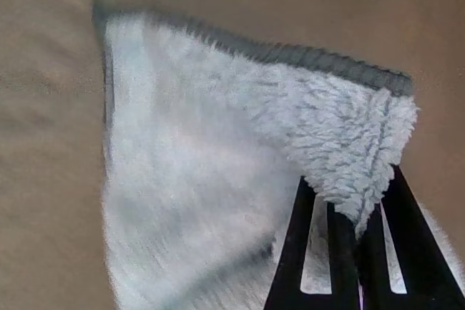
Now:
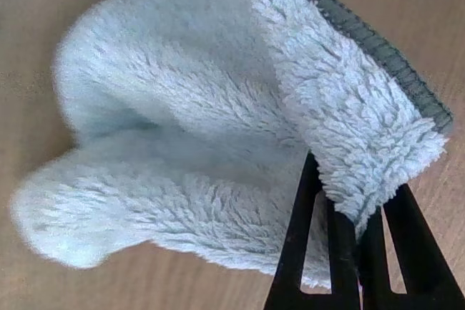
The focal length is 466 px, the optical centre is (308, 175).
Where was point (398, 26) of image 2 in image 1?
out of view
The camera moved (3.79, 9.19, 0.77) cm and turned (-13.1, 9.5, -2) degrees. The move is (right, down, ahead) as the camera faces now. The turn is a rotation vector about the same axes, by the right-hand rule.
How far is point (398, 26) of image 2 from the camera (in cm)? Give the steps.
In image 1: out of view, so can't triangulate
Depth ≈ 26.9 cm
